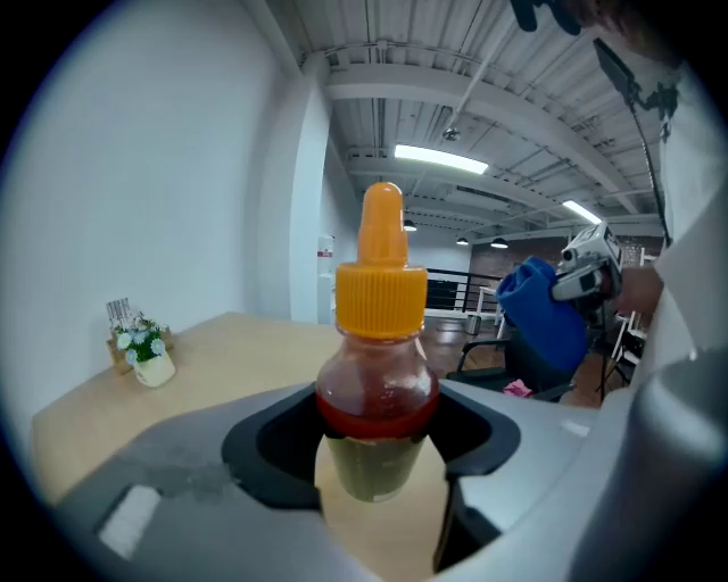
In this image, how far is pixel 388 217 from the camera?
0.223ft

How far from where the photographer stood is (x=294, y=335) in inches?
24.76

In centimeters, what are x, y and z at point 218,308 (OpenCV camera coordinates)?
(-77.8, 7.9, 73.6)

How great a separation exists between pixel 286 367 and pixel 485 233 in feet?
18.15

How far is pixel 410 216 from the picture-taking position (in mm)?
4199

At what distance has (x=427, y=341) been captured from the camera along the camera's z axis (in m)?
2.23

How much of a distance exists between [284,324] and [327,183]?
2.20 meters

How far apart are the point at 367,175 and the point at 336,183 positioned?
121.1cm

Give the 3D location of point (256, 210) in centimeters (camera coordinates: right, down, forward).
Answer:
(-73.0, -54.7, 95.4)

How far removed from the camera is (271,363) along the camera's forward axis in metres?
0.45

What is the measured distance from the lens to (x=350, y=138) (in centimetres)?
207.8

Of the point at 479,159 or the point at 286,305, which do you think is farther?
the point at 479,159

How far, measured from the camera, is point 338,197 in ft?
8.79

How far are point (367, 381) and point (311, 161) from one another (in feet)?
5.01

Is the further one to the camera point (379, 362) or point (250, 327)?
point (250, 327)

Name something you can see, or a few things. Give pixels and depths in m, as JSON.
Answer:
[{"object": "bottle", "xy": [374, 387], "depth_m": 0.072}]

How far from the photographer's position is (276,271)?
105.3cm

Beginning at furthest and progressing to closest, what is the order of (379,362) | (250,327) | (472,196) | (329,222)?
(472,196) > (329,222) > (250,327) > (379,362)
